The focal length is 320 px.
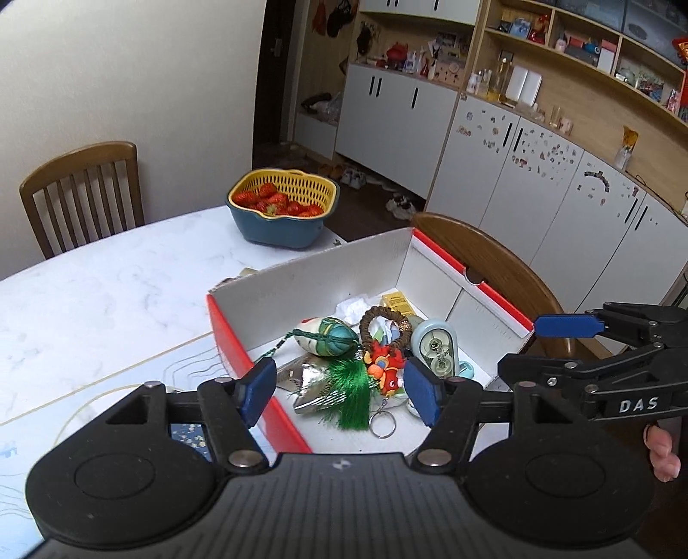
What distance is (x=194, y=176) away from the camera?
1.19 metres

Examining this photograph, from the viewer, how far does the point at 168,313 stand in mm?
388

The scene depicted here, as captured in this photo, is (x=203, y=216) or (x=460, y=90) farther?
(x=460, y=90)

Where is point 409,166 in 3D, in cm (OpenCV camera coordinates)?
(48.6, -85.5, 214.0)

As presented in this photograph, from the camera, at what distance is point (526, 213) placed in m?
1.62

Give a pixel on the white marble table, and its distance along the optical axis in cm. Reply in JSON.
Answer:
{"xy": [107, 284], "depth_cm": 40.1}

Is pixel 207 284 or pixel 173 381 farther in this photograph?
pixel 207 284

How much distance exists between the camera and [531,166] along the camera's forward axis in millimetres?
1485

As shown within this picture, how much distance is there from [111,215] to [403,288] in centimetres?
108.7

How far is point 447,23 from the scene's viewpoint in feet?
5.01

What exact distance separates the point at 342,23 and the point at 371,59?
2.102 feet

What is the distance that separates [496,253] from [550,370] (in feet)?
1.67

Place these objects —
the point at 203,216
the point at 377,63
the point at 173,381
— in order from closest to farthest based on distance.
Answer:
the point at 173,381
the point at 203,216
the point at 377,63

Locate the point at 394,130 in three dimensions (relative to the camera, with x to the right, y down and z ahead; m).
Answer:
(0.383, -1.124, 2.113)

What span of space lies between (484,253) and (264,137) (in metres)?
2.91

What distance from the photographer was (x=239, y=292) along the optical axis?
0.31 meters

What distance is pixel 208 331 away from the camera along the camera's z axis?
15.02 inches

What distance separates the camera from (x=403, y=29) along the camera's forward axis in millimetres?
1963
